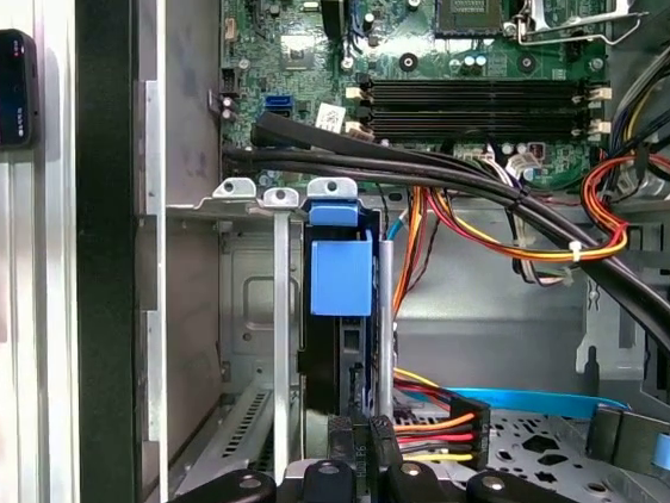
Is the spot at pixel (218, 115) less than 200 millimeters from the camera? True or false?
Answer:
False.
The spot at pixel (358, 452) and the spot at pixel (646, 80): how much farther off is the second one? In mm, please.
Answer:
Just about 150 millimeters.
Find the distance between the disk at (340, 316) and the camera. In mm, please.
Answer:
I'd say 169 millimeters.
